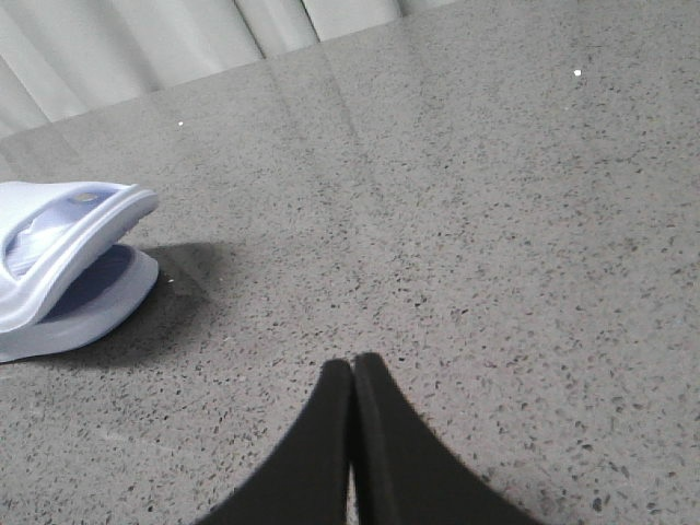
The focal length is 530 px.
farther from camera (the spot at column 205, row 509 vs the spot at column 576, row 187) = The spot at column 576, row 187
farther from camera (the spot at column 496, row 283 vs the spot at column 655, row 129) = The spot at column 655, row 129
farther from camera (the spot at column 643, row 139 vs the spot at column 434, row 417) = The spot at column 643, row 139
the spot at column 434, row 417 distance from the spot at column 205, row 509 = 9.7 cm
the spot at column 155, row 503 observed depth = 22.1 cm
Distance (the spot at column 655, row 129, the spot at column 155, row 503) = 29.3 cm
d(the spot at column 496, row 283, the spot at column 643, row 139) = 11.5 cm
